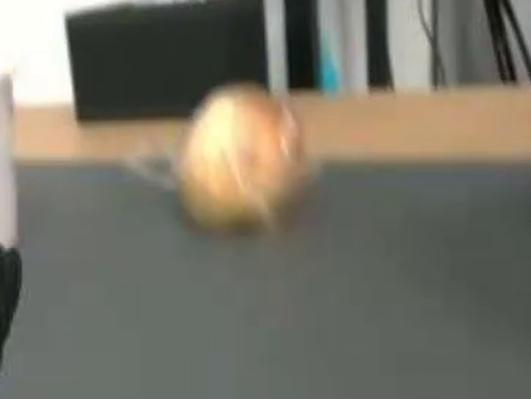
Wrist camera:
closest to cam between the black tissue box located at <148, 58> and the plastic-wrapped beige ball located at <244, 145>? Reply in plain English. the plastic-wrapped beige ball
How long would the black tissue box located at <148, 58> be if I held it up to a ruler? Round it. Reply in plain English. 22 centimeters, roughly.
